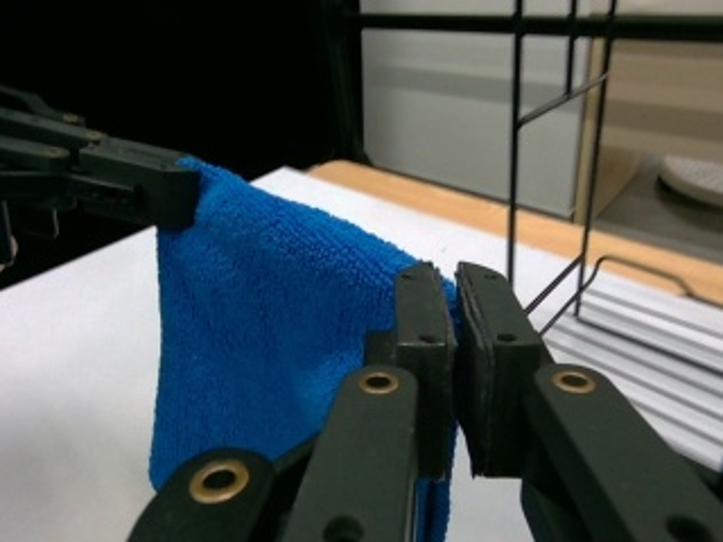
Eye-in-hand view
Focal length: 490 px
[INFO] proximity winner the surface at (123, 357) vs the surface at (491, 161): The surface at (123, 357)
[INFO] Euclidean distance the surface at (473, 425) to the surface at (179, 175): 14.3 centimetres
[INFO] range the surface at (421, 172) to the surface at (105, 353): 162.6 centimetres
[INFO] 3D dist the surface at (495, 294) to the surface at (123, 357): 40.7 centimetres
